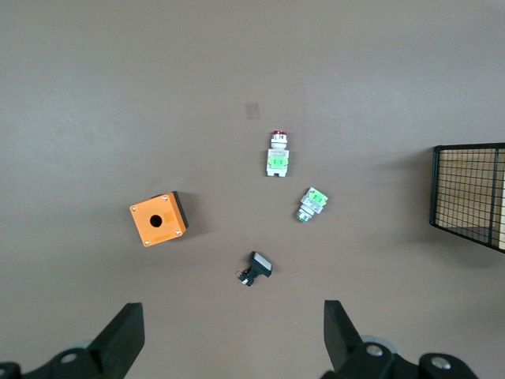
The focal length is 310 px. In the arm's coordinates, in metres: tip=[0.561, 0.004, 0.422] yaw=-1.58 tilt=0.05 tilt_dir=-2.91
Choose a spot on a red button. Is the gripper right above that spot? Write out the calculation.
Red button: at (278, 152)
Spot straight below the gripper: (247, 195)
Gap right in the picture ≈ 0.060 m
Gap up in the picture ≈ 0.080 m
Picture right, in the arm's axes = (cos(yaw), sin(yaw)) = (cos(-1.58), sin(-1.58)) = (-0.009, -1.000)
Picture up, in the arm's axes = (-sin(yaw), cos(yaw)) = (1.000, -0.009)
Move = gap right × picture right + gap up × picture up = 0.060 × (-0.009, -1.000) + 0.080 × (1.000, -0.009) = (0.079, -0.061) m
Target = tip + move = (0.561, 0.004) + (0.079, -0.061) = (0.640, -0.057) m
Distance to move = √(0.079² + (-0.061)²) = 0.100 m
Lined up (within 0.02 m)? 0.100 ≥ 0.02, so no
